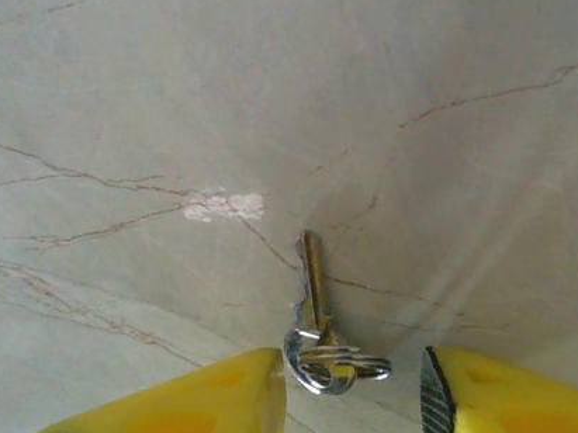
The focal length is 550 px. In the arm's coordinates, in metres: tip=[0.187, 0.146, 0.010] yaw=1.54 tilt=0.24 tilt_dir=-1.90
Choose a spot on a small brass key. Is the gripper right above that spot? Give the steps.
Small brass key: pixel (312, 281)
Where the gripper would land: (353, 376)
Offset right in the image ≈ -0.007 m
Offset up in the image ≈ 0.018 m
Image right, in the arm's axes = (cos(yaw), sin(yaw)) = (cos(1.54), sin(1.54)) = (0.031, 1.000)
Image up, in the arm's axes = (-sin(yaw), cos(yaw)) = (-1.000, 0.031)
Move = offset right * image right + offset up * image up = -0.007 * (0.031, 1.000) + 0.018 * (-1.000, 0.031) = (-0.018, -0.006) m
New position = tip + move = (0.187, 0.146) + (-0.018, -0.006) = (0.169, 0.140) m
Distance to move = sqrt((-0.018)^2 + (-0.006)^2) = 0.019 m
Lined up (within 0.02 m)? 0.019 < 0.02, so yes
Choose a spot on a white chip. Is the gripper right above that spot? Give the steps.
White chip: pixel (222, 205)
Where the gripper would land: (353, 376)
Offset right in the image ≈ -0.021 m
Offset up in the image ≈ 0.028 m
Image right, in the arm's axes = (cos(yaw), sin(yaw)) = (cos(1.54), sin(1.54)) = (0.031, 1.000)
Image up, in the arm's axes = (-sin(yaw), cos(yaw)) = (-1.000, 0.031)
Move = offset right * image right + offset up * image up = -0.021 * (0.031, 1.000) + 0.028 * (-1.000, 0.031) = (-0.029, -0.020) m
New position = tip + move = (0.187, 0.146) + (-0.029, -0.020) = (0.158, 0.126) m
Distance to move = sqrt((-0.029)^2 + (-0.020)^2) = 0.035 m
Lined up (within 0.02 m)? 0.035 >= 0.02, so no
